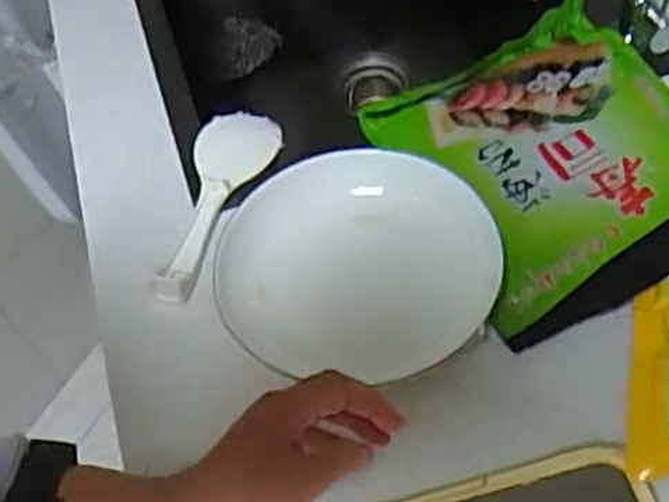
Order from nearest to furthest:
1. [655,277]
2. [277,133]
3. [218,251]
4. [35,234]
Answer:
[655,277]
[218,251]
[277,133]
[35,234]

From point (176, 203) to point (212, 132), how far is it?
81mm

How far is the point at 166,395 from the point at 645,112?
0.440m

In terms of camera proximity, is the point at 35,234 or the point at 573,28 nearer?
the point at 573,28

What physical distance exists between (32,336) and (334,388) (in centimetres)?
92.1

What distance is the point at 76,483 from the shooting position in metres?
0.395

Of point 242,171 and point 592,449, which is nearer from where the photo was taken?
point 592,449

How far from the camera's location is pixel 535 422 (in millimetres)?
548

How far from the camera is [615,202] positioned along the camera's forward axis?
0.625 metres

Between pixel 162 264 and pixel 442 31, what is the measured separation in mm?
621

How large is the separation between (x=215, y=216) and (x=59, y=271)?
2.020 ft

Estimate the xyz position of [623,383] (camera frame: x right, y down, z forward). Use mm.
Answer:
(190, 87, 549)

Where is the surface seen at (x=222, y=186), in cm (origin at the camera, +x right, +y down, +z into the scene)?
(-8.7, -5.1, 68.7)

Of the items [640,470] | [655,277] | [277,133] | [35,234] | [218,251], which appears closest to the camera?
[640,470]

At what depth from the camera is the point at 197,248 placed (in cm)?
65.4

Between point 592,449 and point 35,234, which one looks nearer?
point 592,449

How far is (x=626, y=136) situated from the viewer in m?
0.665

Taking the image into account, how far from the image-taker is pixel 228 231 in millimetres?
648

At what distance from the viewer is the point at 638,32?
726mm

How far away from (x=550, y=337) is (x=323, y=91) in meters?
0.549

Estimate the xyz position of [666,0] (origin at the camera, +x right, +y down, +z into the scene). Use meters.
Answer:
(0.275, -0.207, 0.695)

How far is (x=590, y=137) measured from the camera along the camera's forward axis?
66.8 cm

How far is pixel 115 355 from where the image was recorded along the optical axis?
640mm
